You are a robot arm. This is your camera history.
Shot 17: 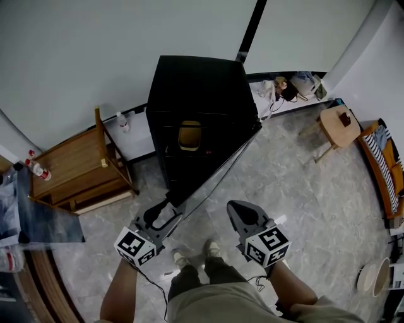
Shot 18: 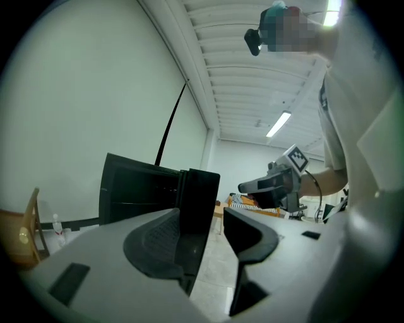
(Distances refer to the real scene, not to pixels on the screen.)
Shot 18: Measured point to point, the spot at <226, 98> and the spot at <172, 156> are 1.90 m apart.
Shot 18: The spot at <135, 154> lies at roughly 0.85 m from the camera.
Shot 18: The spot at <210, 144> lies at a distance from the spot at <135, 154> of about 2.37 m.
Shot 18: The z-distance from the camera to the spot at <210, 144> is 2.97 m.
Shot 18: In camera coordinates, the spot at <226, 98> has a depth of 2.04 m.
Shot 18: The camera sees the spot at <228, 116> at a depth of 2.71 m.
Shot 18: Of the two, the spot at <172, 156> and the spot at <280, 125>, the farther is the spot at <280, 125>.
